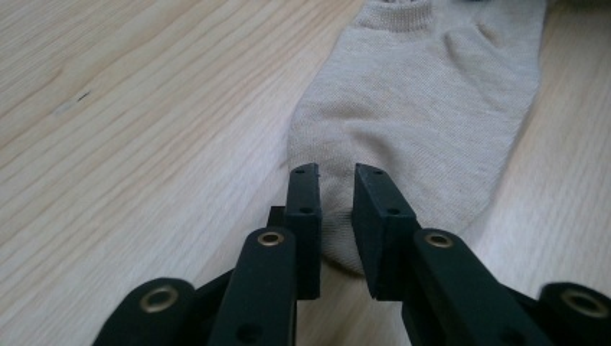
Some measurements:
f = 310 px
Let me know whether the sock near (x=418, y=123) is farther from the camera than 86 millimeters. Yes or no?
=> Yes.
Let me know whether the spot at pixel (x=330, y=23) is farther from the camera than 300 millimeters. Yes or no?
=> No.
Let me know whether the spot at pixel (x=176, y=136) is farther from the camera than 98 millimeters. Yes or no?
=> Yes.
